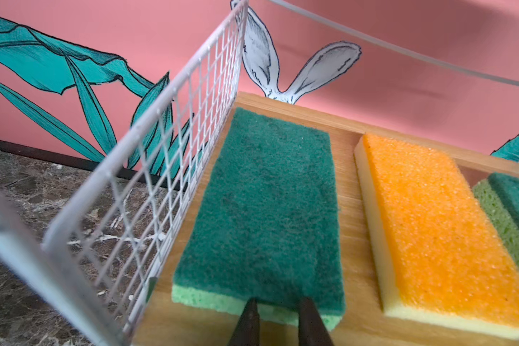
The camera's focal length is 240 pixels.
Question: What does the green sponge at (260, 250) measure across?
1. 6.6 centimeters 2. 9.4 centimeters
Answer: 1

Question: camera to the shelved orange sponge at (452, 280) distance pls
1. 11.5 centimeters 2. 24.5 centimeters 3. 5.3 centimeters 4. 52.5 centimeters
Answer: 1

